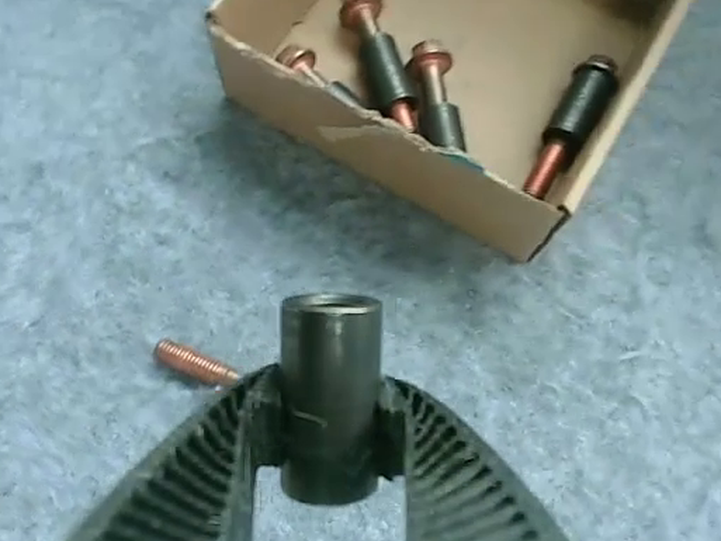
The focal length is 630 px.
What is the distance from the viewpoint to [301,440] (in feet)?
0.372

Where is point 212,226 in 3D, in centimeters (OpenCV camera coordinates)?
(-6.1, -1.8, 26.3)

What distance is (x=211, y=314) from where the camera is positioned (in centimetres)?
25.0

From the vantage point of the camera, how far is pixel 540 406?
0.792 feet

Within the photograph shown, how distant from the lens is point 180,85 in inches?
11.28

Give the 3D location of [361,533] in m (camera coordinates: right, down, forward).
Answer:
(0.001, 0.092, 0.224)

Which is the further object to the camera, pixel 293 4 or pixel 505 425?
pixel 293 4

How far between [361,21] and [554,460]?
20.1 centimetres

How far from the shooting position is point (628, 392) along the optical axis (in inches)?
9.61

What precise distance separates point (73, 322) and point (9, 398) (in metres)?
0.035

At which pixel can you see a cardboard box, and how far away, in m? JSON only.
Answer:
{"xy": [385, 162], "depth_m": 0.250}

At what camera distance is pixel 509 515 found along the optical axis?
0.087 metres

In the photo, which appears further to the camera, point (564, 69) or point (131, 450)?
point (564, 69)

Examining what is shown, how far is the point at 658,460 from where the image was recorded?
0.772 feet

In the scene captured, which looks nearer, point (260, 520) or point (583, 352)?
point (260, 520)

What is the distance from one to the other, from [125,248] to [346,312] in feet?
0.578

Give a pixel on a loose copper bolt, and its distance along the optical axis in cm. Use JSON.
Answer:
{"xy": [193, 360], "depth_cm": 23.8}

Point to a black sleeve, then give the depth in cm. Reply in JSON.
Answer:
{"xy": [329, 387], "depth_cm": 11.1}

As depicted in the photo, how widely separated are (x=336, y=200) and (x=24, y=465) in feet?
0.504

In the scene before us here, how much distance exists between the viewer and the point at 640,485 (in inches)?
9.13
